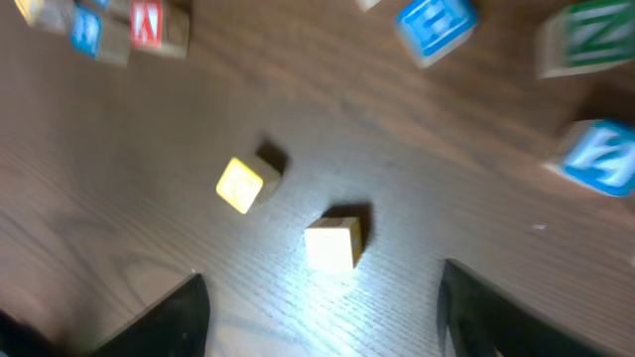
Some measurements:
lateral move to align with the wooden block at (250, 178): Left by 5 centimetres.
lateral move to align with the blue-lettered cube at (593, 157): Right by 14 centimetres.
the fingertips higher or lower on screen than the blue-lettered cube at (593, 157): Lower.
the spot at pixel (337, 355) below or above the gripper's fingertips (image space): Below.
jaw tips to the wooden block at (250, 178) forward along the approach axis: 13 centimetres.
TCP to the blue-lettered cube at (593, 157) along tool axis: 8 centimetres.
